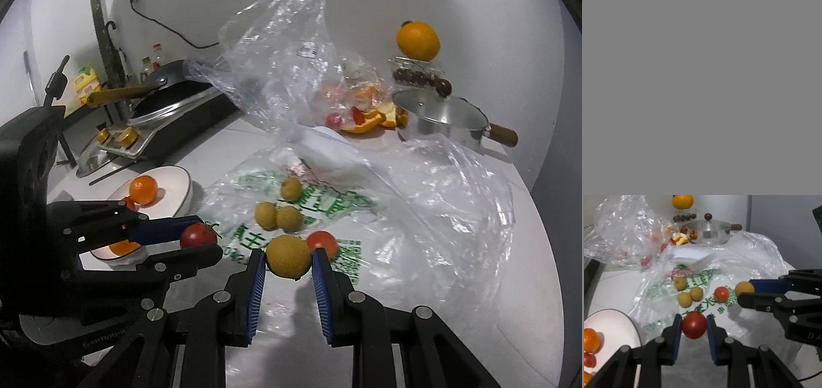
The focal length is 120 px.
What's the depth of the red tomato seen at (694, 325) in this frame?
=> approx. 4.1 inches
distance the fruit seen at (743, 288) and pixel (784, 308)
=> approx. 2.3 inches
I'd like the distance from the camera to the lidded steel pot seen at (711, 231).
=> approx. 13.1 inches
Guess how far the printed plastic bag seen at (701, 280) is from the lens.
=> approx. 10.0 inches
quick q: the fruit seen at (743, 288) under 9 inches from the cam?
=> yes
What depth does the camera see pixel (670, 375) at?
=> approx. 4.8 inches
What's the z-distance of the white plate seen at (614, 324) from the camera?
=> approx. 6.0 inches
